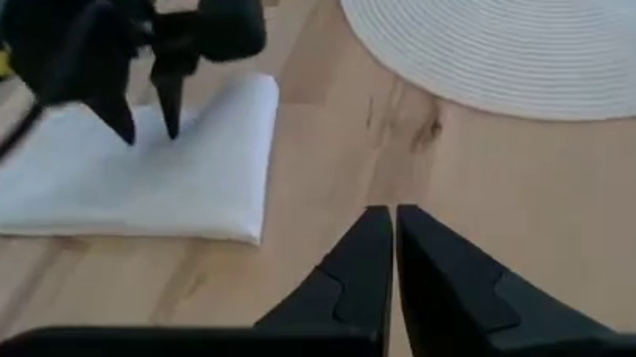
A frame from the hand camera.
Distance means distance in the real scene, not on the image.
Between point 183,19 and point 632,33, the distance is 31.1 cm.
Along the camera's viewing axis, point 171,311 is 32.5 cm out.
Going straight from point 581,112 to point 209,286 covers 26.5 cm.
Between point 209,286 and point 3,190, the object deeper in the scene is point 3,190.
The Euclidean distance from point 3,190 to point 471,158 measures 37.3 cm.
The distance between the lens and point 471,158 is 32.8 cm.
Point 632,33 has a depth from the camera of 35.1 cm.
